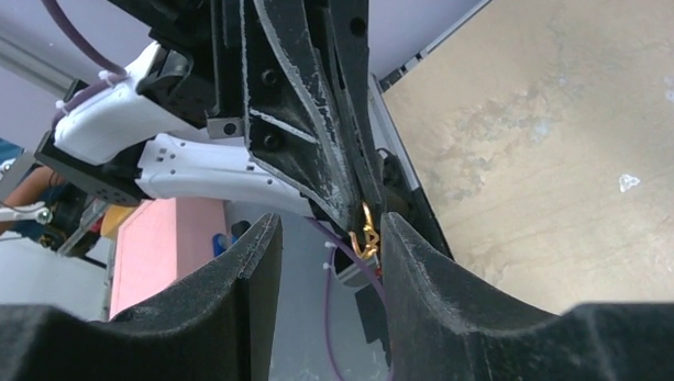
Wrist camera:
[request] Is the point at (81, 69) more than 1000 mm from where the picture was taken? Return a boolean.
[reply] False
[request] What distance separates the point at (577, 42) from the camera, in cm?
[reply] It's 52.0 cm away.
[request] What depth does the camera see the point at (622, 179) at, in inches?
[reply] Looks like 16.9 in.
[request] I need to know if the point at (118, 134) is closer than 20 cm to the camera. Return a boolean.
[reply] False
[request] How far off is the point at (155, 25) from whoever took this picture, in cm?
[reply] 26.2 cm.
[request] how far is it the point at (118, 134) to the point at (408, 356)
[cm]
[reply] About 40.6 cm apart.
